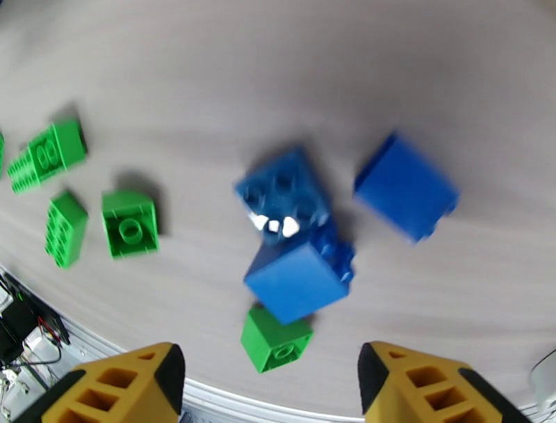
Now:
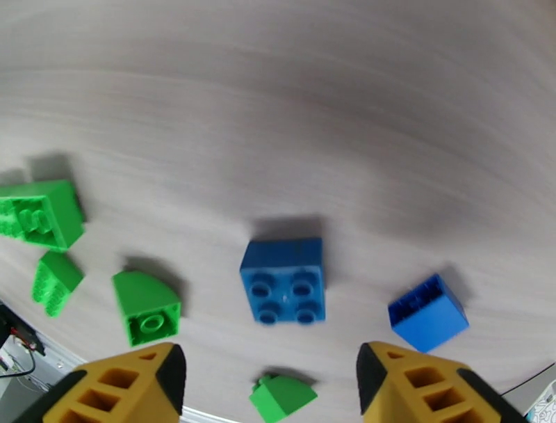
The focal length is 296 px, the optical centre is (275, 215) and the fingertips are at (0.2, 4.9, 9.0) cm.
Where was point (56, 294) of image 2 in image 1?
[62, 233]
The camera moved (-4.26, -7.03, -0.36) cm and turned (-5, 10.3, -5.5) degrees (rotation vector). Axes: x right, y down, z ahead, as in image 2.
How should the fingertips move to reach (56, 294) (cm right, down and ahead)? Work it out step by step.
Match in image 1: (62, 233)
Lens distortion: too large to triangulate
Depth ≈ 14.9 cm
Right of the camera ≈ -14.8 cm
Down from the camera ≈ 5.4 cm
Offset = (right, down, depth) - fingertips = (-14.8, 5.4, 14.9) - (0.2, 4.9, 9.0) = (-15.0, 0.5, 5.9) cm
Is that point where the fingertips would close? no
